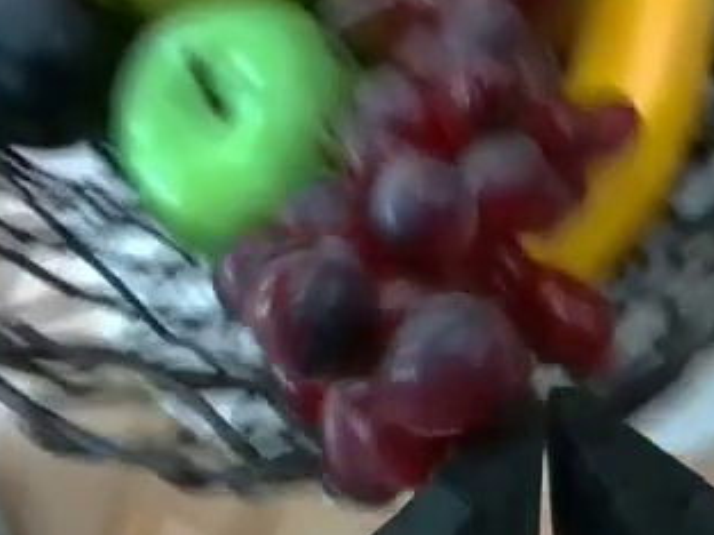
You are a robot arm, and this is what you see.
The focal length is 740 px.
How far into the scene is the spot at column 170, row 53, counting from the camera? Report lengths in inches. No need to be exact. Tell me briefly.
Depth: 8 in.
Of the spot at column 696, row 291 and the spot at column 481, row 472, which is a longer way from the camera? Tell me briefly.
I'd go with the spot at column 696, row 291.
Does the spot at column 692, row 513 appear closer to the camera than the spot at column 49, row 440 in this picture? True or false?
True
